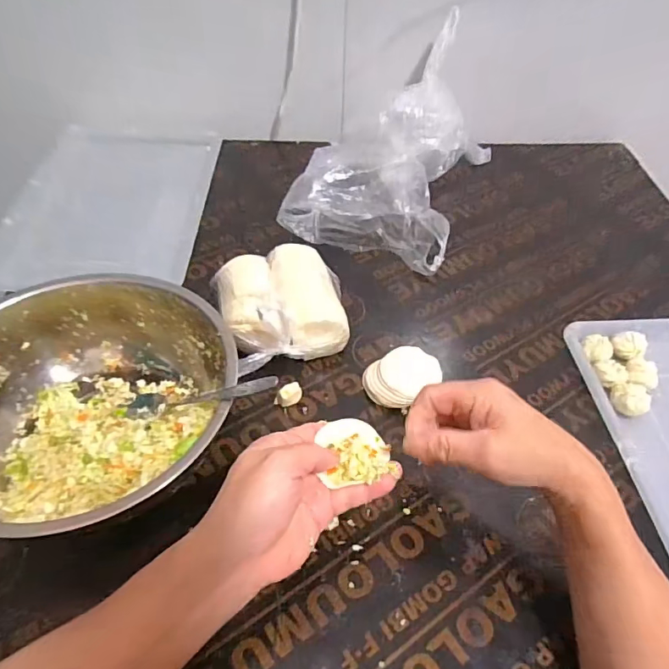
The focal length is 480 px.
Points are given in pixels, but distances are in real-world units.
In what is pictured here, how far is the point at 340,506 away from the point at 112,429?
20.9cm

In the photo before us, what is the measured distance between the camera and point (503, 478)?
0.306 metres

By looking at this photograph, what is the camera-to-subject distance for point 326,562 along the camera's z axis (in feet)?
1.230

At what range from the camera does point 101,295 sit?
18.83 inches

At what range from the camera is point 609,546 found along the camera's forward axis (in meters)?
0.290

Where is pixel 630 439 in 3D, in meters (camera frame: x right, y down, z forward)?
(0.287, 0.102, 0.446)

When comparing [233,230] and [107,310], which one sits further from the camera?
[233,230]

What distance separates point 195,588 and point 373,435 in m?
0.170

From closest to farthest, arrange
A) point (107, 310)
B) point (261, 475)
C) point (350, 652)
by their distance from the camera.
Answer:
point (261, 475), point (350, 652), point (107, 310)

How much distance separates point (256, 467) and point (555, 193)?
0.680 metres

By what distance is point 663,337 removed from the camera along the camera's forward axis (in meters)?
0.526

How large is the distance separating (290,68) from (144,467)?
2.068ft

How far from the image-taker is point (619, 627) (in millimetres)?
285

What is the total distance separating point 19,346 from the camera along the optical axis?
46.3 centimetres

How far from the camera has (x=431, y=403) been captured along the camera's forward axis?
0.343 meters

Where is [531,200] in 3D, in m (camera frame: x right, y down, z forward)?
(0.299, -0.199, 0.744)

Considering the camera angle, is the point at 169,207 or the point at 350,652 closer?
the point at 350,652

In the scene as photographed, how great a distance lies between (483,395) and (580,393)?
0.235 metres

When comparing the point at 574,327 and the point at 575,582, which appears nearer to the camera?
the point at 575,582

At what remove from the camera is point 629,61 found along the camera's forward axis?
6.156 feet

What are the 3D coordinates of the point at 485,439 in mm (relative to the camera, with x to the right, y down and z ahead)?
(101, 70, 311)

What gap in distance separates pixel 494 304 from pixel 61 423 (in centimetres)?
47.4

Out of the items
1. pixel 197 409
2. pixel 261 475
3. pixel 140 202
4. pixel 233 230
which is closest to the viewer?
pixel 261 475
